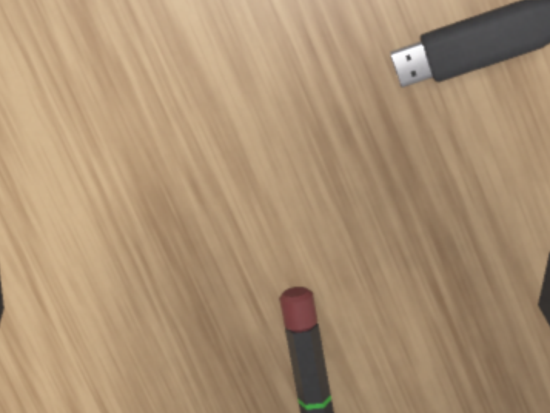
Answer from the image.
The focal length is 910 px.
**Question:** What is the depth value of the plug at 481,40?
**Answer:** ~189 mm.

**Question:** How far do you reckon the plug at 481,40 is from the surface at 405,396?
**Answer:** ~87 mm.

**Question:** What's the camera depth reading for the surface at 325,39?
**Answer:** ~198 mm.

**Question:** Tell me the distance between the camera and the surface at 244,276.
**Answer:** ~216 mm.

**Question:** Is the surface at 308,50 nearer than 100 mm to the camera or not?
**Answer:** Nope.

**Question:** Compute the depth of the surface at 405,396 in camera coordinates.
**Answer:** ~223 mm.

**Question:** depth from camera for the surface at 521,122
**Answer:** ~202 mm.

